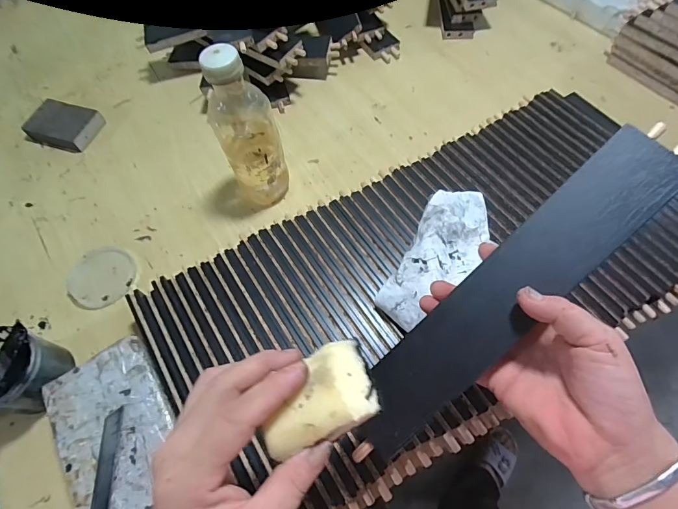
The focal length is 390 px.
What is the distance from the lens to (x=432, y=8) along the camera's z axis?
747 mm

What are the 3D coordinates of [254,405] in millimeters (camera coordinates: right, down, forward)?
(-44, 79, 205)

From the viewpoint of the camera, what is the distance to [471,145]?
521 millimetres

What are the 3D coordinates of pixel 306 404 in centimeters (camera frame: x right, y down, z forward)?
(-1.9, 8.5, 22.1)

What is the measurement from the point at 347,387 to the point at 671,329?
58.63 inches

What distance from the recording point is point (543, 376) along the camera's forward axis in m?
0.271

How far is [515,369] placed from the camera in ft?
0.925

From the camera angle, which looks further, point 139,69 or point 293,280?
point 139,69

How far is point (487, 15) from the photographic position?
727 mm

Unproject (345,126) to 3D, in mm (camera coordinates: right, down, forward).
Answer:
(10, -204, 623)

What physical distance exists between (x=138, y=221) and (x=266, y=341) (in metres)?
0.286

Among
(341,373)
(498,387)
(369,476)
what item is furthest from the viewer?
(369,476)

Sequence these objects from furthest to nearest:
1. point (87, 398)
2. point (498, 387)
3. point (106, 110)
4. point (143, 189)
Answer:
1. point (106, 110)
2. point (143, 189)
3. point (87, 398)
4. point (498, 387)

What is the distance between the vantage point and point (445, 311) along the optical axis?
11.28 inches

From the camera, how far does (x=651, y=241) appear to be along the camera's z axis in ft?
1.468

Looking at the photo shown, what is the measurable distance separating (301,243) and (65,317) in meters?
0.314

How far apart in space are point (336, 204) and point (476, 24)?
19.52 inches

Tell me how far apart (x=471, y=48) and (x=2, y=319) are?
0.827 m

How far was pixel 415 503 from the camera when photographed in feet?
3.667

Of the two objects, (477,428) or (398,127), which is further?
(398,127)

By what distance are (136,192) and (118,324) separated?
20.3cm

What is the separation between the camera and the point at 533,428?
0.254 meters

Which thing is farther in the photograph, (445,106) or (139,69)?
(139,69)
